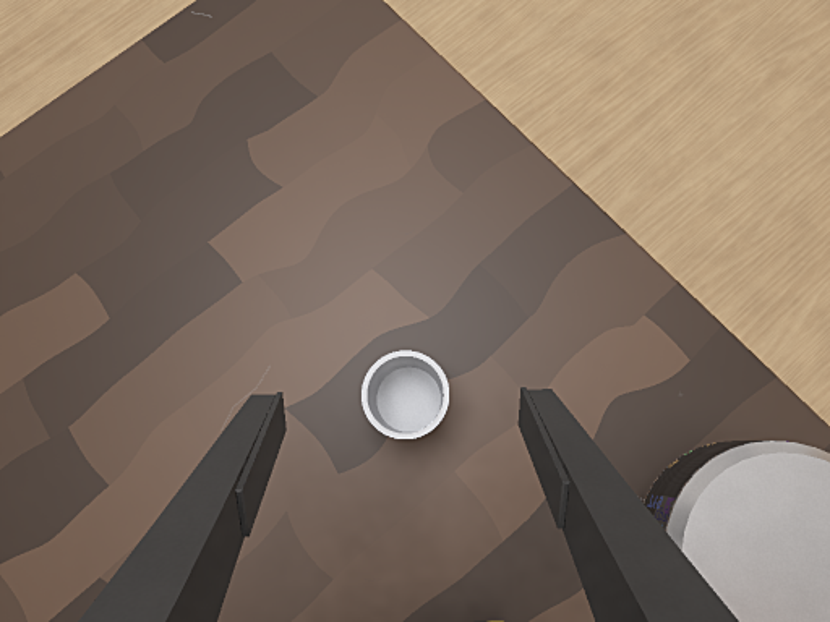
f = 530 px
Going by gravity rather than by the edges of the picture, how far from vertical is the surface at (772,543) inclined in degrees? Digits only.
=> 90
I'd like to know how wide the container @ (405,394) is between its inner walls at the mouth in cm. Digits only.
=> 2.9
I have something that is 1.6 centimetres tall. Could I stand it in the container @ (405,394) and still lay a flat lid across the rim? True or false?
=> True.
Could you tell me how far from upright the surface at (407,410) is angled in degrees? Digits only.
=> 90
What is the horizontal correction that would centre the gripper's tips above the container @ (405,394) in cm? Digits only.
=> 0.9
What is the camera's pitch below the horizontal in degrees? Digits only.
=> 76
